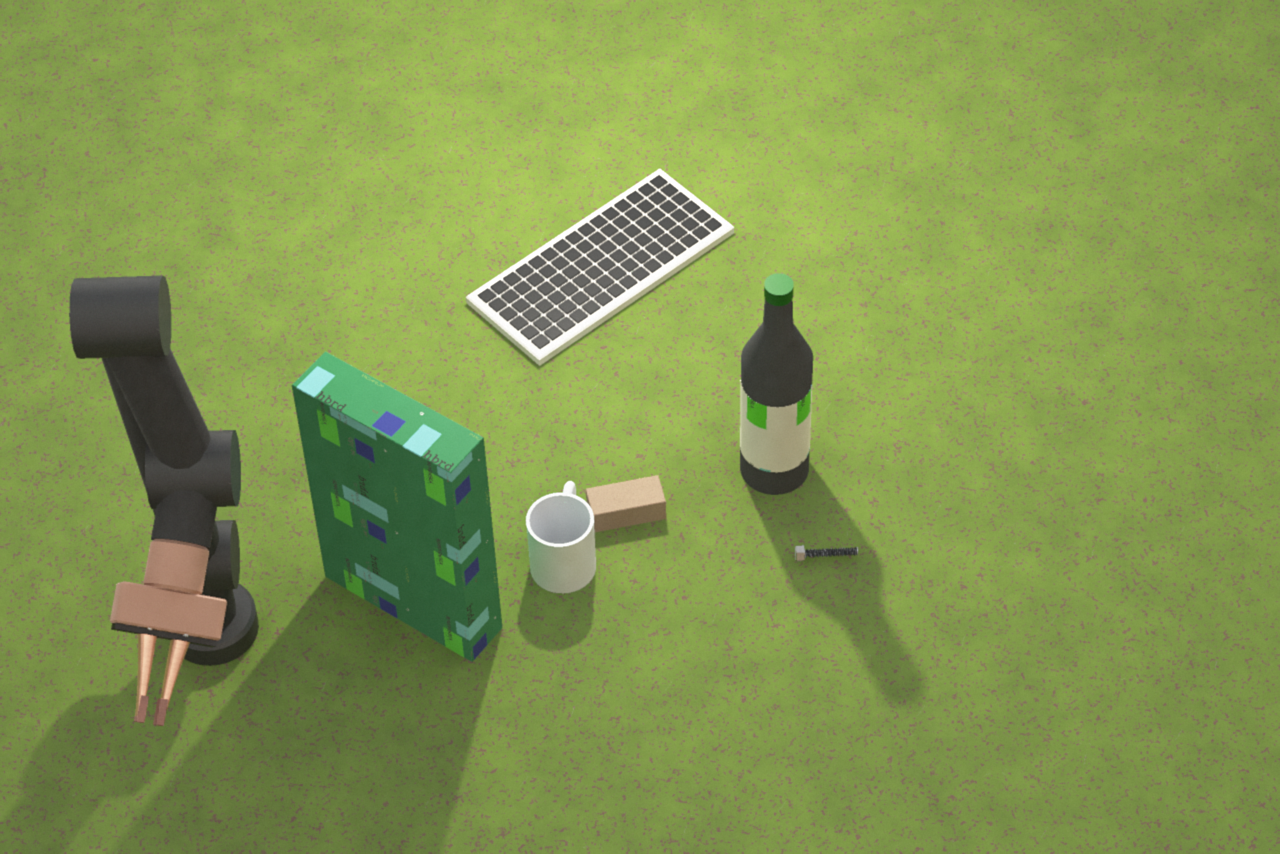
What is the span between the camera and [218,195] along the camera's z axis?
3.481 meters

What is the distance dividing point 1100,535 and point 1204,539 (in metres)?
0.111

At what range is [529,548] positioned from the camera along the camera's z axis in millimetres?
3078

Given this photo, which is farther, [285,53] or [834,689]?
[285,53]

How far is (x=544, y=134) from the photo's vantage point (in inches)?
139.16

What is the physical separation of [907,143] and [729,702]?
83.7cm

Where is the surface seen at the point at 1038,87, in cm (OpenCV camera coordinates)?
(48.8, -41.6, 356.8)

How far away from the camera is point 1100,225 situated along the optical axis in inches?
134.68

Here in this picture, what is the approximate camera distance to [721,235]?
3.406 m

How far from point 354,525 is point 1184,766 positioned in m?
0.880

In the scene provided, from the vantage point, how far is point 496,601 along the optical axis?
9.933 ft

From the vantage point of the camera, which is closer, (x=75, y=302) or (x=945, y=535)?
(x=75, y=302)

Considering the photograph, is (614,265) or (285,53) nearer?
(614,265)

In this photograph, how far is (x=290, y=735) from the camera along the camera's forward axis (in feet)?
9.820

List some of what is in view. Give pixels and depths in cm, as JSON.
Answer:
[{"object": "bolt", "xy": [823, 552], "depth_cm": 311.4}, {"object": "bottle", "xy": [776, 396], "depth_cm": 304.8}]

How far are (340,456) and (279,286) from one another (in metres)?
0.526

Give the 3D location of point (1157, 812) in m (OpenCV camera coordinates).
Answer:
(0.518, 0.386, 2.914)

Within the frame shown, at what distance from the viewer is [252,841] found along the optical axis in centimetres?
291.4
